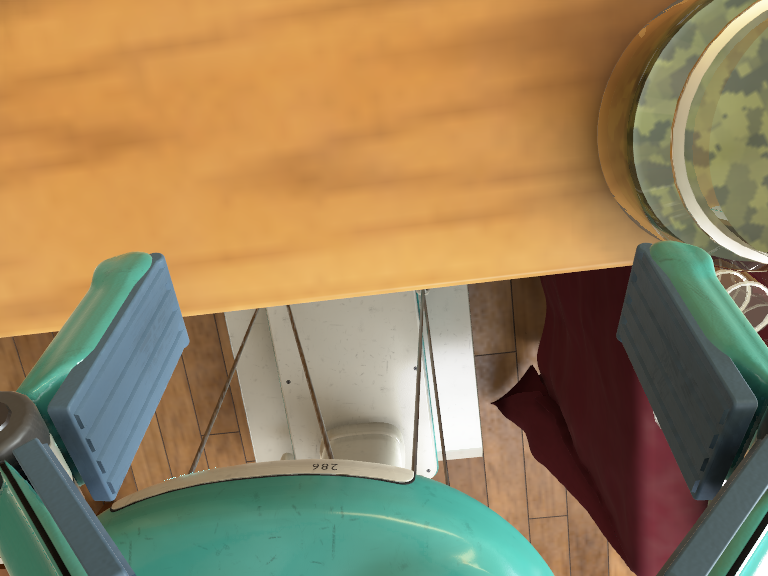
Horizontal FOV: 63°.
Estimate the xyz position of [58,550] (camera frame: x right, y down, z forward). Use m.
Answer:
(-0.040, 0.032, 0.077)

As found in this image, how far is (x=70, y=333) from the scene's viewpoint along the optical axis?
0.361 feet

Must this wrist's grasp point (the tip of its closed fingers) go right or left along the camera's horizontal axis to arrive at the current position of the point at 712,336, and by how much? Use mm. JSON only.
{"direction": "right", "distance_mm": 50}

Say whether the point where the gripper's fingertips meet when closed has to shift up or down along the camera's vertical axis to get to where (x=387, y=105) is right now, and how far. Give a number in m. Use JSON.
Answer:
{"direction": "up", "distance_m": 0.064}

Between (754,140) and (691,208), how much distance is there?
36mm

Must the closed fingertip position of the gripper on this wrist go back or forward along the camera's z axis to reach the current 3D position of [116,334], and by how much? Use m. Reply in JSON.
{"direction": "back", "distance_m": 0.025}

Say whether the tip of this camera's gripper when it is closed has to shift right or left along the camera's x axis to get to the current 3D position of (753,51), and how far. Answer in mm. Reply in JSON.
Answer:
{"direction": "right", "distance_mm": 103}

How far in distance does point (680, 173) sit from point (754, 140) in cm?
3.7

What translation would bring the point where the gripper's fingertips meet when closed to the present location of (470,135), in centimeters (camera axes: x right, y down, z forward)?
(2.7, -5.4, 8.2)

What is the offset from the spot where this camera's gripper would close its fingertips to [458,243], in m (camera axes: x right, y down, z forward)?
(0.024, -0.017, 0.093)

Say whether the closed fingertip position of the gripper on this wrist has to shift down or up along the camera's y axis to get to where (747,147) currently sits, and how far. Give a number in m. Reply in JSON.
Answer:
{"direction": "up", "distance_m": 0.043}

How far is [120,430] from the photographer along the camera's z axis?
111 mm

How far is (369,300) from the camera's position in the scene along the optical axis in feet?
3.962

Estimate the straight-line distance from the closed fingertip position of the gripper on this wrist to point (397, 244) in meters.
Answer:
0.096

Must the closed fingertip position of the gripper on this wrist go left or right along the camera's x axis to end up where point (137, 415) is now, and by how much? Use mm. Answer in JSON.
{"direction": "left", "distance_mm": 50}

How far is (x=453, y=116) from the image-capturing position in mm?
217

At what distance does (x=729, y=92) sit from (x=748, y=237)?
0.147 ft

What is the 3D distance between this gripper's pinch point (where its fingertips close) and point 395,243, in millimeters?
96

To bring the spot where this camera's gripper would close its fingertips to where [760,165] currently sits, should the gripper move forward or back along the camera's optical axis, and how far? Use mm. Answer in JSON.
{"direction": "forward", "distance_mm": 52}

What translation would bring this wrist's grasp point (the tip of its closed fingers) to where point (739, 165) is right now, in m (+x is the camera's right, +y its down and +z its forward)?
(0.104, -0.038, 0.053)
